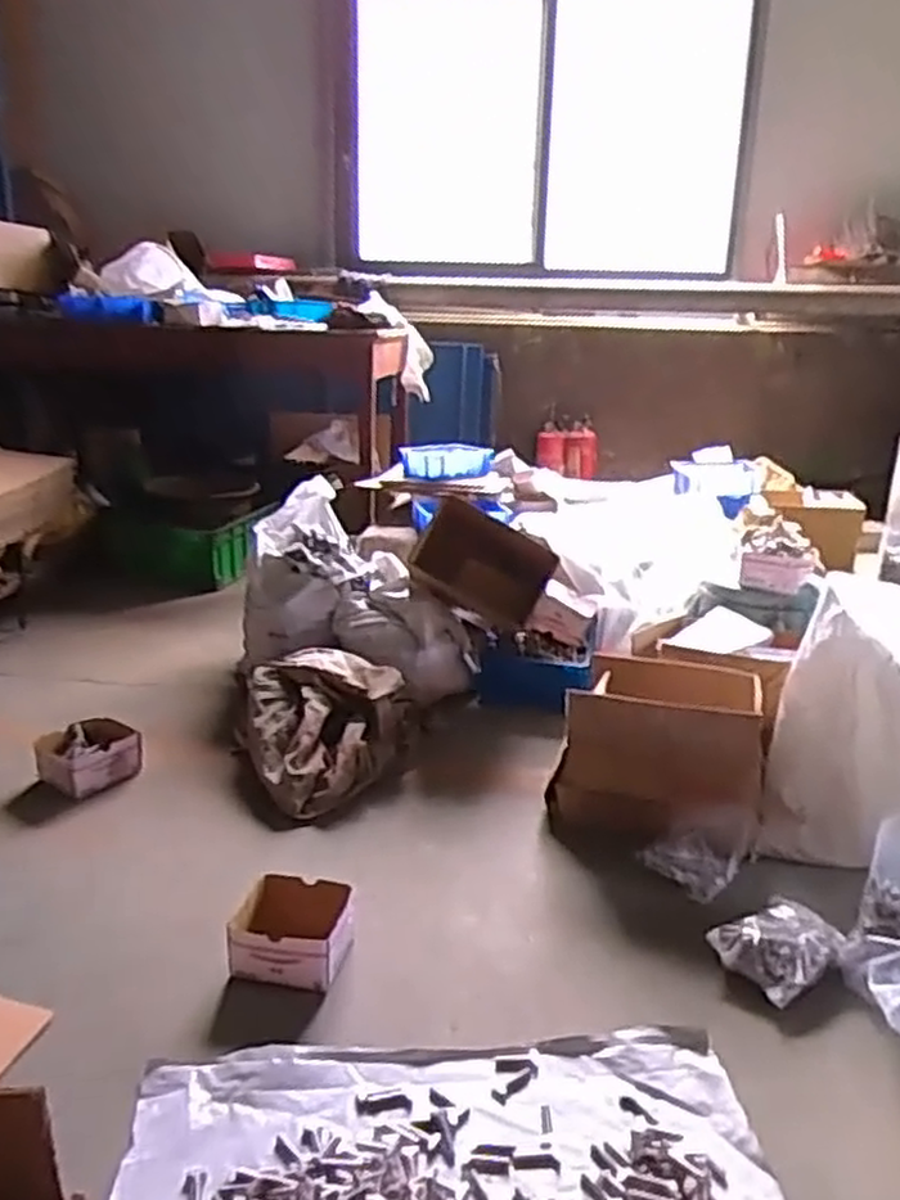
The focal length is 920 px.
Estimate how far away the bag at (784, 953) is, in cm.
138.2
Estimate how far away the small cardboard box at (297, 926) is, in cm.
135.0
